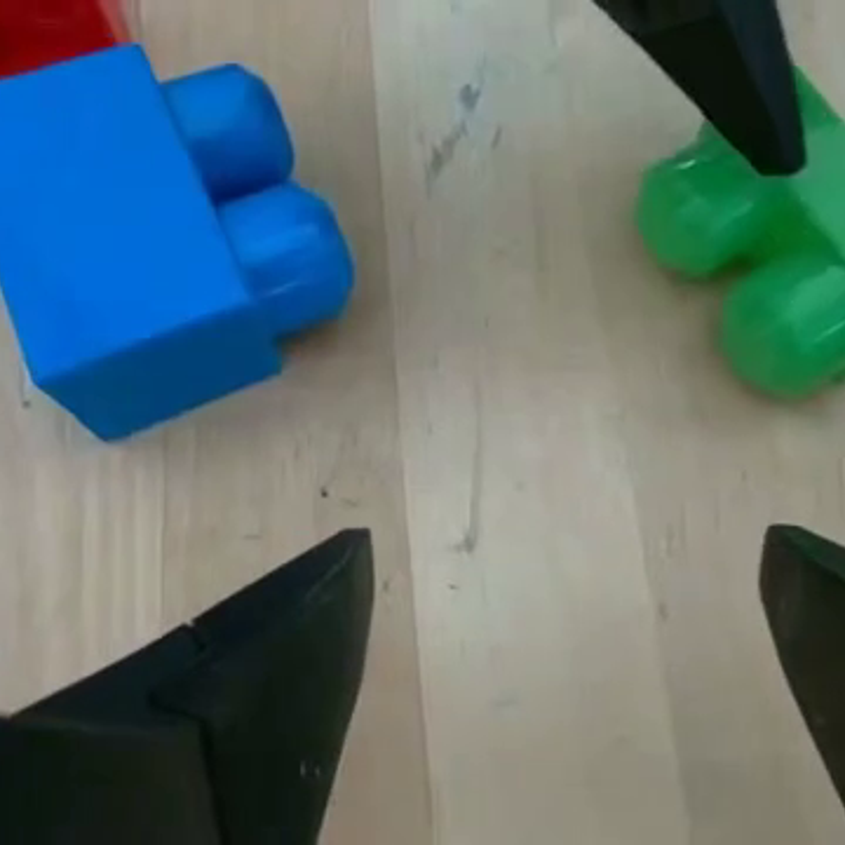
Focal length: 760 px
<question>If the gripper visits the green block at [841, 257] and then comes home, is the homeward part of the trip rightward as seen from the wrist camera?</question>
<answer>No</answer>
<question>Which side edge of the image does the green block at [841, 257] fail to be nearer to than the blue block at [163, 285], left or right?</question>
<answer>Left</answer>
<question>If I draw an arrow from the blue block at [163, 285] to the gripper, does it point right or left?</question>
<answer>Right</answer>
